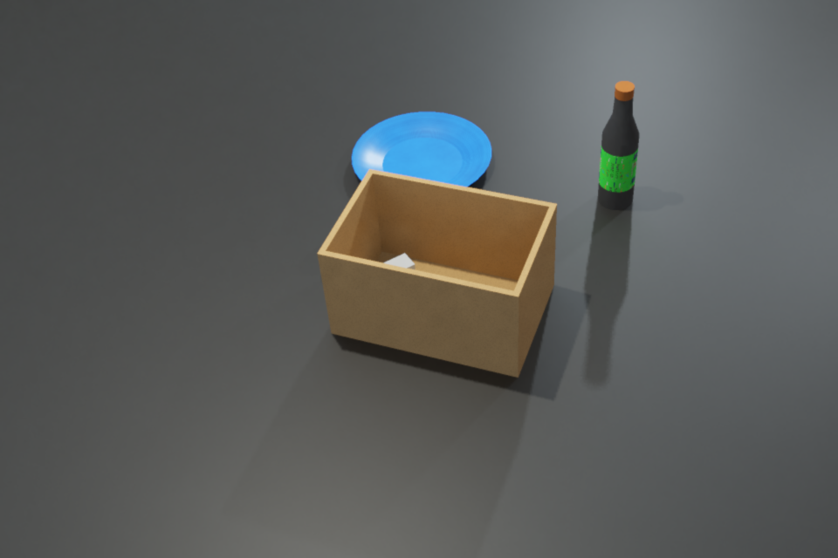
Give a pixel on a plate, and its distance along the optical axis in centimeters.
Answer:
(424,148), 198.6 centimeters

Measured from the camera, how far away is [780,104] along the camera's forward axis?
6.630 feet

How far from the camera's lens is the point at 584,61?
85.02 inches

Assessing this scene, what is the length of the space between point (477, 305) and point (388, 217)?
0.950ft

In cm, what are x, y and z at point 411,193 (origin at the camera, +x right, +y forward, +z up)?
(-1.1, 168.2, 13.2)

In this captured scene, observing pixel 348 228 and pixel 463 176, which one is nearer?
pixel 348 228

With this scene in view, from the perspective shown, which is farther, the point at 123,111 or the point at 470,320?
the point at 123,111

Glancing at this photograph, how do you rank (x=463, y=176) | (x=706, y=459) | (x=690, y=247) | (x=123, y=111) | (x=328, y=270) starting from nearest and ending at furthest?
(x=706, y=459) < (x=328, y=270) < (x=690, y=247) < (x=463, y=176) < (x=123, y=111)

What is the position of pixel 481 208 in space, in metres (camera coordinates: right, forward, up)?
(0.095, 1.652, 0.107)

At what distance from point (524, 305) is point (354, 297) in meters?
0.253

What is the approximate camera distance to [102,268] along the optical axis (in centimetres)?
181.7

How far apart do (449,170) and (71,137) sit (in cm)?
74.2

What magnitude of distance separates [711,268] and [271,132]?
2.810 feet

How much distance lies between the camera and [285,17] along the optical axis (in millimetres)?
2347

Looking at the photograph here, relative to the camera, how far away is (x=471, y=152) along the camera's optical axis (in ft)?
6.430

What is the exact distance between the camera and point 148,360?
1662mm

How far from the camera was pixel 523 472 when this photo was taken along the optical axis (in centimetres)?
147.3

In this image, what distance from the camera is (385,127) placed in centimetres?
201.3
